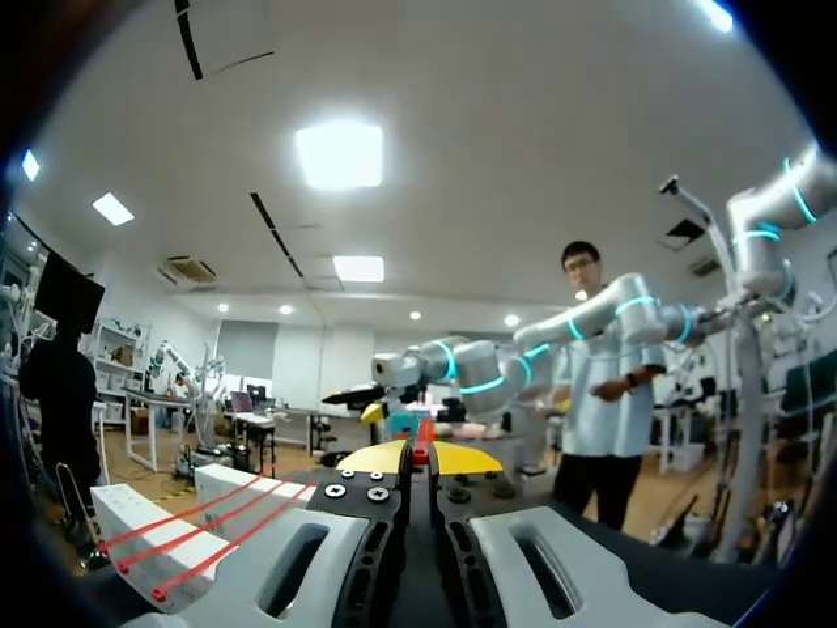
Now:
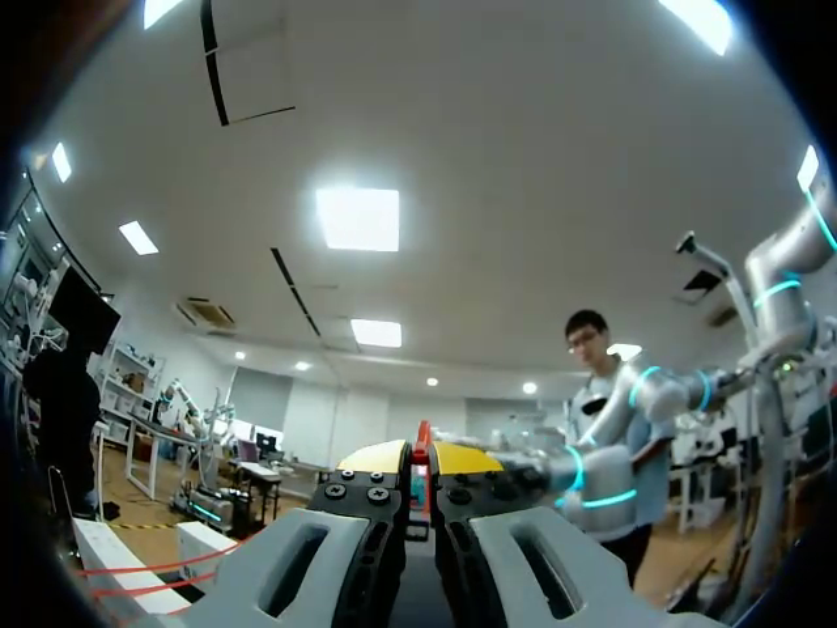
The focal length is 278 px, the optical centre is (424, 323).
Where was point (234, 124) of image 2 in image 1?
[209, 77]
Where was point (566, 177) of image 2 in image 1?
[552, 116]
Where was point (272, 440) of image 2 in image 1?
[262, 389]
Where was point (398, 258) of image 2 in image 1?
[381, 193]
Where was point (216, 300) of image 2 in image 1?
[196, 255]
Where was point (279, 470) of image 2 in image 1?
[272, 416]
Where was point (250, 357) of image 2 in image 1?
[233, 308]
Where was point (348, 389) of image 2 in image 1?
[333, 328]
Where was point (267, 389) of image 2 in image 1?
[253, 337]
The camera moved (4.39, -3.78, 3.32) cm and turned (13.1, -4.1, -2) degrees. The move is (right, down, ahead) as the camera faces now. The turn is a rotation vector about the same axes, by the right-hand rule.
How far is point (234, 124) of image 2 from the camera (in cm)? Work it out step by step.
Same point in image 1: (209, 77)
Lens distortion: too large to triangulate
Estimated depth ≈ 112.5 cm
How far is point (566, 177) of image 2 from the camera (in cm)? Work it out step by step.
Same point in image 1: (552, 116)
Lens distortion: too large to triangulate
Estimated depth ≈ 145.8 cm
